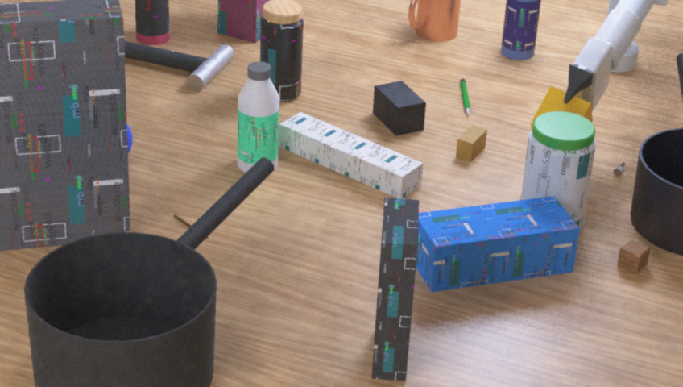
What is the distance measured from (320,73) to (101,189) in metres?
0.550

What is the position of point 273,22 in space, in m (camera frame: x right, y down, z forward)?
(-0.096, -0.241, 2.088)

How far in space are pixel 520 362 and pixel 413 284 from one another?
0.622ft

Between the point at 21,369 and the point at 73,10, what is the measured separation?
1.340 ft

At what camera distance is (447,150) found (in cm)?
206.0

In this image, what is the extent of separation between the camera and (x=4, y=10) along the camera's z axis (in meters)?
1.677

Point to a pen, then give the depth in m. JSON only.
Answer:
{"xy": [465, 96], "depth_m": 2.181}

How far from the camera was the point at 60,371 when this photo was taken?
4.957 ft

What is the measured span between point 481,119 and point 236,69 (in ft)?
1.253

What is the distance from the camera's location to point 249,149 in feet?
6.442

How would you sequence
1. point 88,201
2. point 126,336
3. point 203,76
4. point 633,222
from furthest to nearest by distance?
1. point 203,76
2. point 633,222
3. point 88,201
4. point 126,336

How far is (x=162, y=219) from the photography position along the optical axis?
1.876m

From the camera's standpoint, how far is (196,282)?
1630mm

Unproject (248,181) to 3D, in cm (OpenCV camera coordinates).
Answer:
(-10.7, -1.3, 170.3)

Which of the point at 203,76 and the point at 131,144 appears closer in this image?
the point at 131,144

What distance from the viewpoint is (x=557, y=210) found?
1.814 metres

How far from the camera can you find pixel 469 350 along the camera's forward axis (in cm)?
167.6

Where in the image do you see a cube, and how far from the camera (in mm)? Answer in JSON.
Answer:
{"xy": [633, 256], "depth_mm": 1811}

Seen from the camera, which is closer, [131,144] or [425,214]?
[425,214]
